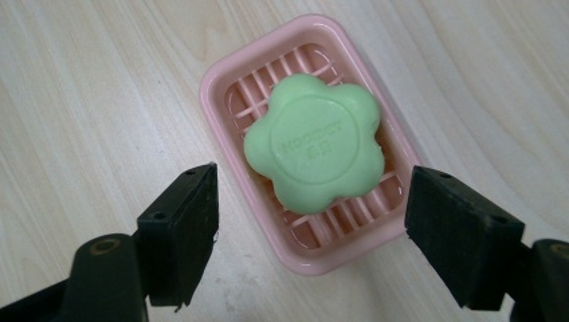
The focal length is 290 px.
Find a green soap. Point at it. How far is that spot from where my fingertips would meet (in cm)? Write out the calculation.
Where the fingertips would meet: at (307, 177), depth ~ 11.2 cm
Green soap: at (313, 142), depth ~ 12.5 cm
Forward = object depth - fingertip depth = 12.5 - 11.2 = 1.3 cm
Right of the fingertips ~ 0.4 cm
Down from the fingertips ~ -1.4 cm
Straight-line distance = sqrt(forward**2 + right**2 + down**2) = sqrt(1.3**2 + 0.4**2 + (-1.4)**2) = 2.0 cm
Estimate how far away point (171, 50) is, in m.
0.192
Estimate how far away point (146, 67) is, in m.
0.193
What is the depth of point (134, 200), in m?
0.187
